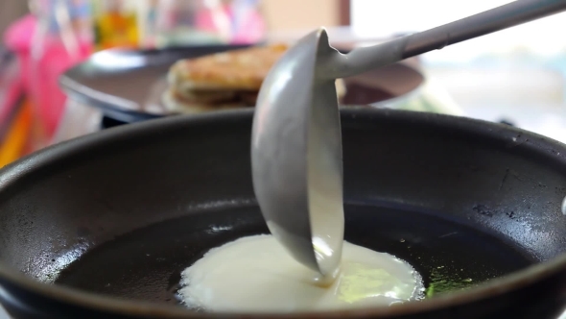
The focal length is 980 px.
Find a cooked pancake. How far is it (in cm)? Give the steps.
Location: (221, 100)
Opposite edges: (163, 104), (345, 90)
Size in pixels = √((345 − 163)² + (104 − 90)²) = 183 px
Physical size ≈ 11.6 cm
Distance = focal length × physical size / size in pixels = 980 × 11.6 / 183 = 62.1 cm
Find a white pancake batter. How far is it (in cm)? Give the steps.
Location: (293, 282)
Opposite edges: (181, 280), (421, 282)
Size in pixels = √((421 − 181)² + (282 − 280)²) = 240 px
Physical size ≈ 10.3 cm
Distance = focal length × physical size / size in pixels = 980 × 10.3 / 240 = 42.1 cm
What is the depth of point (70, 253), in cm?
44.2
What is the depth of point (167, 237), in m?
0.456
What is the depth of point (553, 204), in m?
0.433
